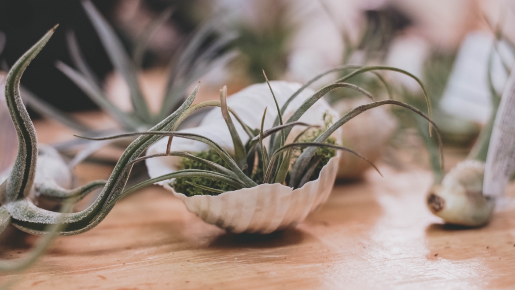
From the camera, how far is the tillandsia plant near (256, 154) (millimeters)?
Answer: 275 millimeters
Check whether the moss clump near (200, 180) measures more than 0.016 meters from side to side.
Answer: yes
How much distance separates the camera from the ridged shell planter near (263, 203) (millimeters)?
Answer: 251 millimeters
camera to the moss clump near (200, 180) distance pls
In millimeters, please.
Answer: 264 millimeters
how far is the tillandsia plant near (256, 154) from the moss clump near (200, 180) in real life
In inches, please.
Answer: 1.2 inches
